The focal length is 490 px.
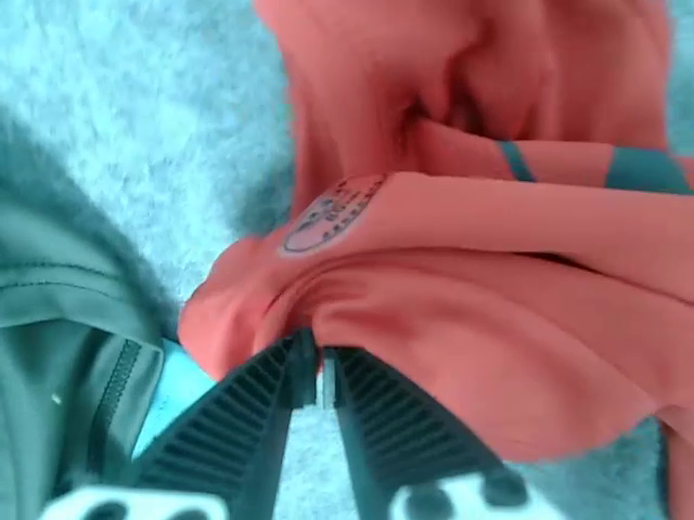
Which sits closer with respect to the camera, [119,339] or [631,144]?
[631,144]

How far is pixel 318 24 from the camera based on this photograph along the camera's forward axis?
0.134m

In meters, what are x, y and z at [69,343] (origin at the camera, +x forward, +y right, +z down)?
(0.157, -0.088, 0.027)

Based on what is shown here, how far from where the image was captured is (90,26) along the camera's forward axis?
14.2 centimetres

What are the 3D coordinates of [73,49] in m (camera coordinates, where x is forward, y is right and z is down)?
(0.145, -0.080, -0.063)

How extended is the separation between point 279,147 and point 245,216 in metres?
0.025

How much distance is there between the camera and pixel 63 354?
0.155m

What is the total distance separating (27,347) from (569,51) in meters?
0.183

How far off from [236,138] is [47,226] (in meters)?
0.065

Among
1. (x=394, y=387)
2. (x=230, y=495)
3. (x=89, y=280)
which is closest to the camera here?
(x=230, y=495)

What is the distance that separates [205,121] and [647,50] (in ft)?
0.425

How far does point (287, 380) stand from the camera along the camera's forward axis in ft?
0.374

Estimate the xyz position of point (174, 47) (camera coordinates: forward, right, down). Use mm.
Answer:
(144, -50, -63)

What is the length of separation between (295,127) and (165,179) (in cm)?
4.6

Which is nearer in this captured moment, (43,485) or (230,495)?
(230,495)

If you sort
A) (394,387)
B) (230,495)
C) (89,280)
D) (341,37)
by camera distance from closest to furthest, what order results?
(230,495), (394,387), (341,37), (89,280)

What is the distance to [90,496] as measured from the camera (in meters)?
0.073

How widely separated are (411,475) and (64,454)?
0.425 ft

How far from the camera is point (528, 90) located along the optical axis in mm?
141

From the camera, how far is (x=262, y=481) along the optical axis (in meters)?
0.092

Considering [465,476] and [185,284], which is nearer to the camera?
[465,476]

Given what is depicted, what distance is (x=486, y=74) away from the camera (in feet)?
0.458

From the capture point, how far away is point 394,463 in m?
0.085
